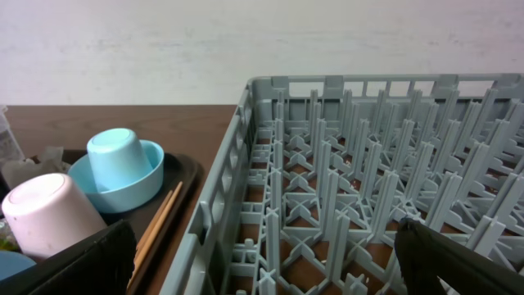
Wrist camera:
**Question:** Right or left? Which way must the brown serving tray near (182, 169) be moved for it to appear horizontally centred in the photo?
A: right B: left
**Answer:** A

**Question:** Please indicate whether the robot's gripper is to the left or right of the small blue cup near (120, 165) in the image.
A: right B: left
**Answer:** A

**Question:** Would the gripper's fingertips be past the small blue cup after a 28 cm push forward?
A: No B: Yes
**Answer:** B

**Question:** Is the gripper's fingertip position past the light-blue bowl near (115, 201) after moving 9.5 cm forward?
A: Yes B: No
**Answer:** B

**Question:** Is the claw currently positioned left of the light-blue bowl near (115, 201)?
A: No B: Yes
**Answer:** A

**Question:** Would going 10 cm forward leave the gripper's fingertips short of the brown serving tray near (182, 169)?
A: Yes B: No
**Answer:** A

